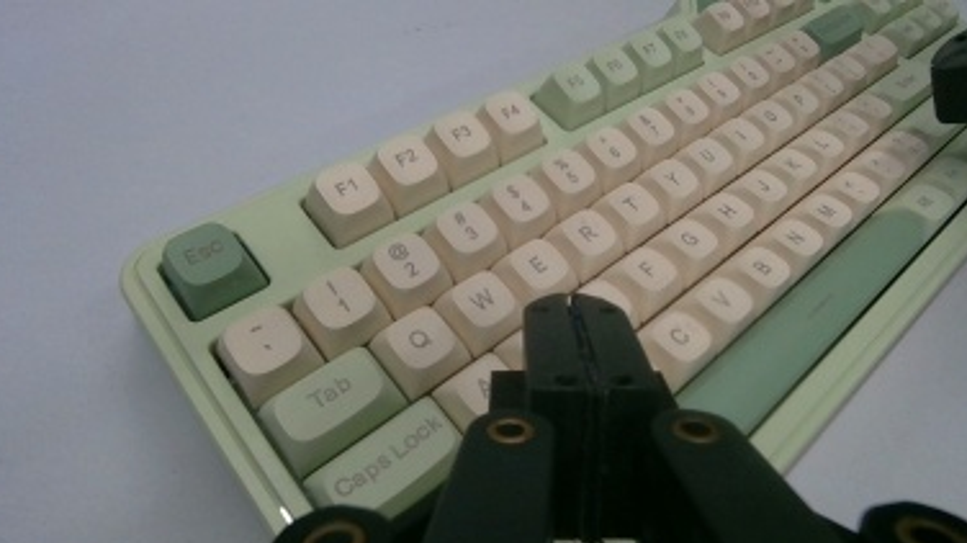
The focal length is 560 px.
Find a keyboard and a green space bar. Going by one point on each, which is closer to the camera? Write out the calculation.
Keyboard: at (718, 178), depth ≈ 17.8 cm
Green space bar: at (747, 382), depth ≈ 13.7 cm
Comparison: 13.7 < 17.8
Answer: green space bar
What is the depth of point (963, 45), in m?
0.175
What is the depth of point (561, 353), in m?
0.084
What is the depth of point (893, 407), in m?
0.170
